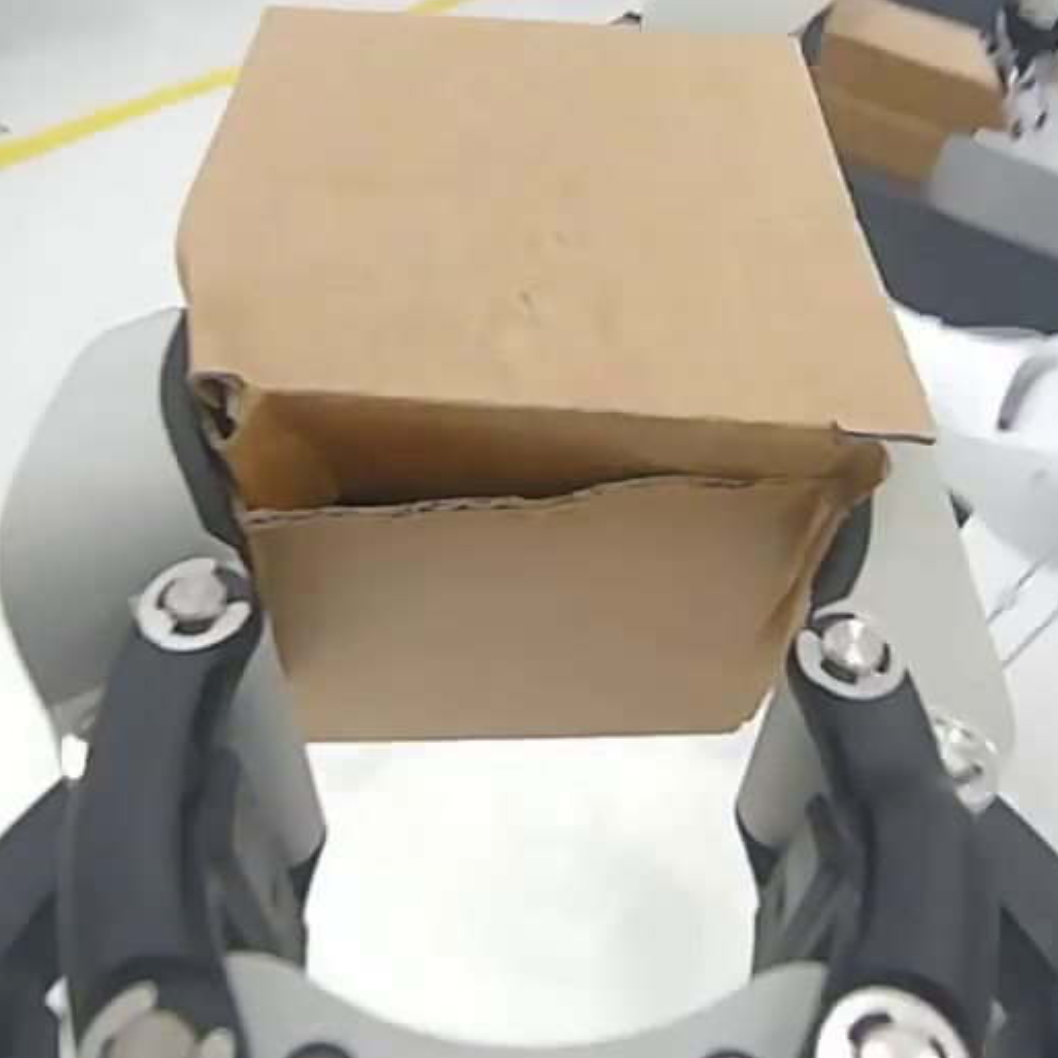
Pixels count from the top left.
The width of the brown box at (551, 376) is 7.3 centimeters.
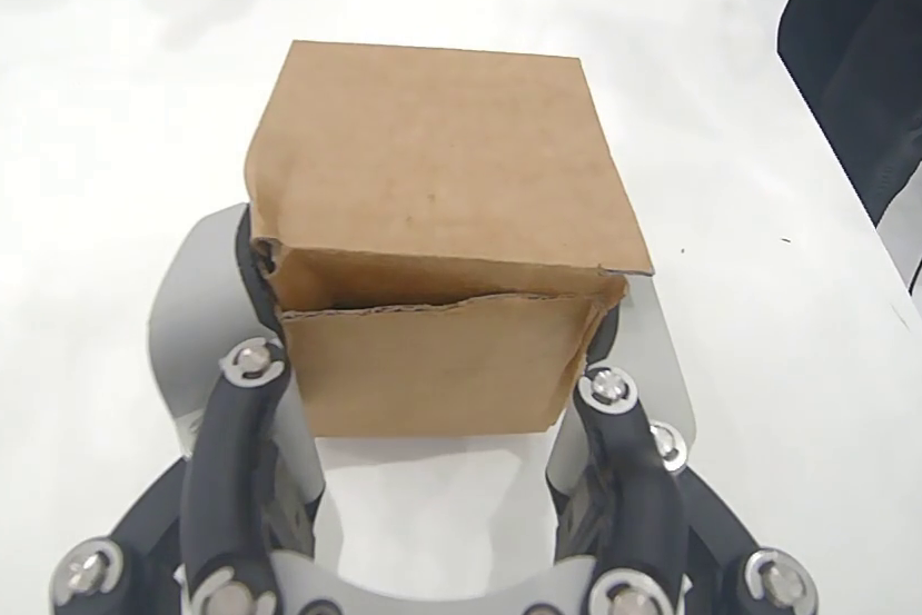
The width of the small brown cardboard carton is 7.2 centimeters.
